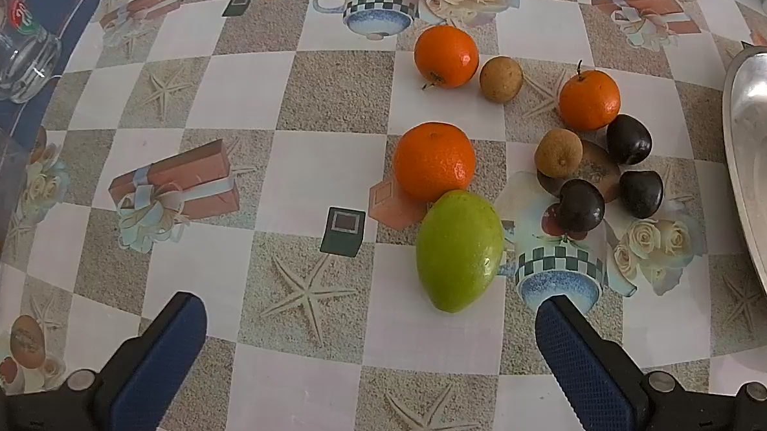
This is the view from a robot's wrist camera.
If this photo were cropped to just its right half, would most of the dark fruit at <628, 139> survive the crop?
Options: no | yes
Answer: yes
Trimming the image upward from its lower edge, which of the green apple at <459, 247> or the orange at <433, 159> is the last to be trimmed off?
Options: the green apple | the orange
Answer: the orange
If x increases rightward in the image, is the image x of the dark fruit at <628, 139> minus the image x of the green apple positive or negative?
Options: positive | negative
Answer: positive
